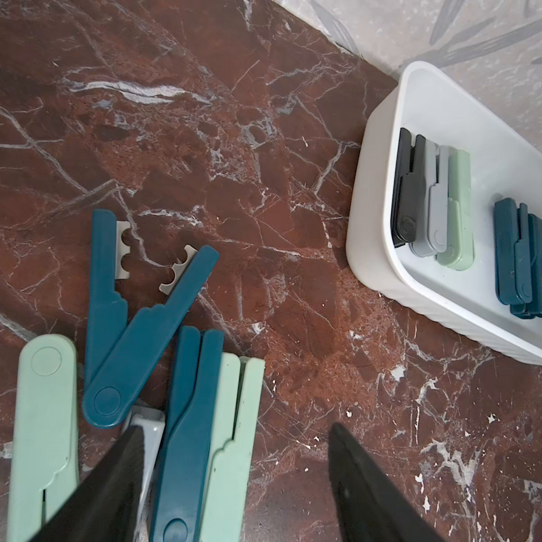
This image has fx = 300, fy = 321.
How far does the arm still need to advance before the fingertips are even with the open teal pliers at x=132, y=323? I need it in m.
0.11 metres
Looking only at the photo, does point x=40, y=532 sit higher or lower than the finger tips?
lower
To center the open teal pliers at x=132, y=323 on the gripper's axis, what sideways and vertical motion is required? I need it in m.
left 0.07 metres, down 0.04 metres
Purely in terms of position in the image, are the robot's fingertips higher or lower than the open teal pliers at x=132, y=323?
lower
